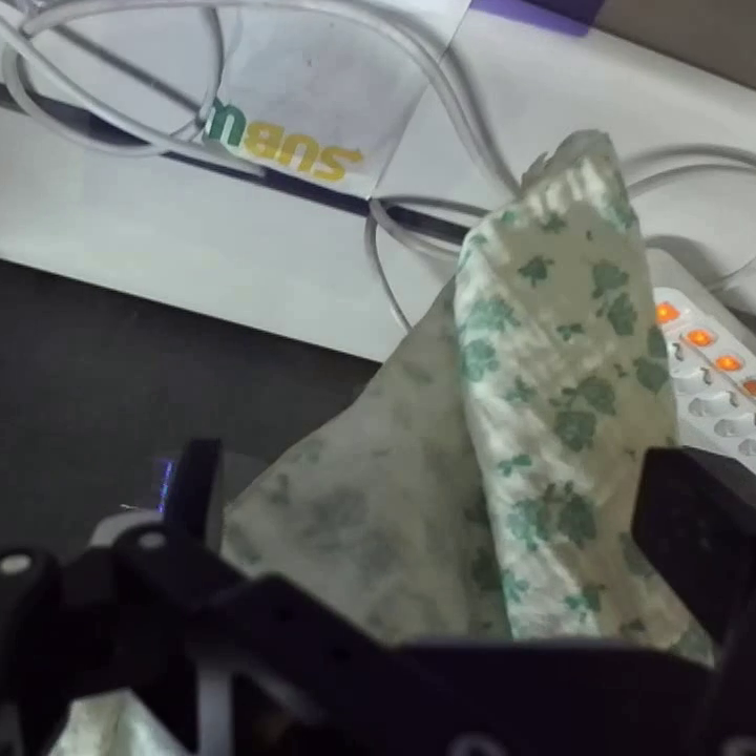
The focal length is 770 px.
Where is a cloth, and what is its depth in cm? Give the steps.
Location: (437, 512)
Edges: (293, 447), (671, 393)
Apparent span = sqrt((671 - 293)^2 + (447 - 393)^2) = 382 px
Actual span: about 11.6 cm
Distance = focal length * actual span / apparent span = 770 * 11.6 / 382 = 23.4 cm
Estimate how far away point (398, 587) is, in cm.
20.2
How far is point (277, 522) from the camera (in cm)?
20.6
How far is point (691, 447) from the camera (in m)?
0.719
